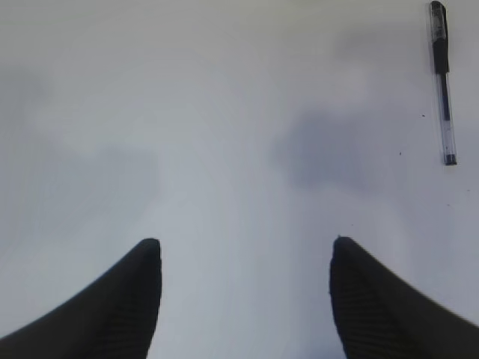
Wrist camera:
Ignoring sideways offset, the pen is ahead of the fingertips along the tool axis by 8.3 inches.
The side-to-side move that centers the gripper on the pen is 7.0 inches right.
